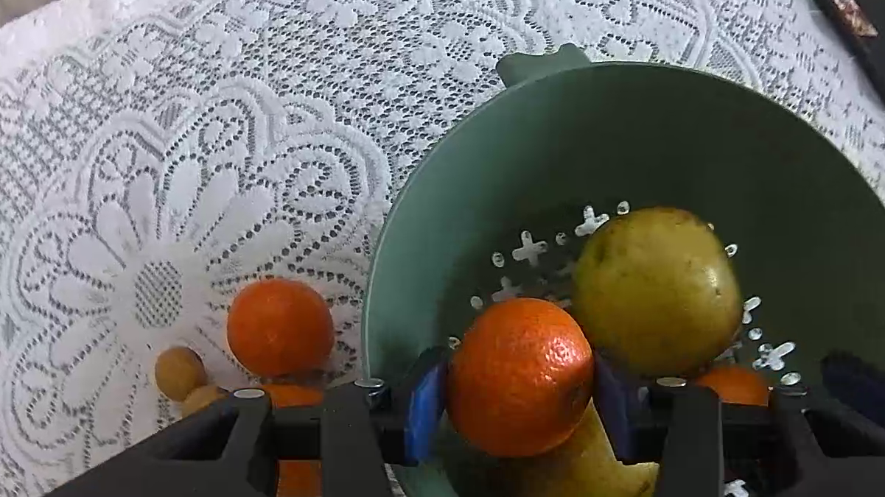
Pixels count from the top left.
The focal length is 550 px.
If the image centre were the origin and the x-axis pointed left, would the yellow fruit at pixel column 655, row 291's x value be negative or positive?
negative
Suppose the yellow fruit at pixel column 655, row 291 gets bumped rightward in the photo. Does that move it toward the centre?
no
